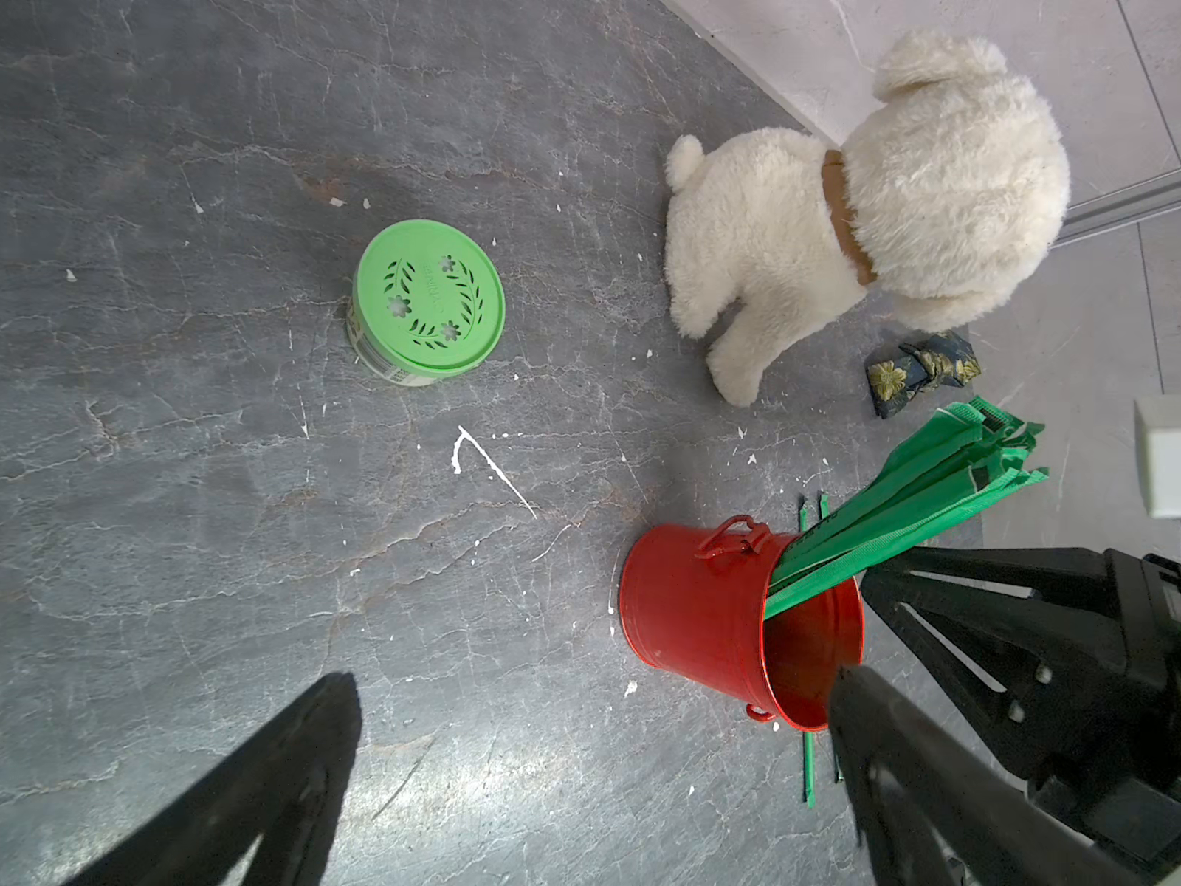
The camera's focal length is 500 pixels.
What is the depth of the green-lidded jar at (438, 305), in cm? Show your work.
True size ≈ 6.6 cm
Endpoints: (353, 291), (503, 317)
Apparent size = √((503 - 353)² + (317 - 291)²) = 152 px
Depth = focal length · true size / apparent size = 500 · 6.6 / 152 = 21.7 cm
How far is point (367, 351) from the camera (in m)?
0.23
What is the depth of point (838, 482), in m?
0.49
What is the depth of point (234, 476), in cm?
21.8
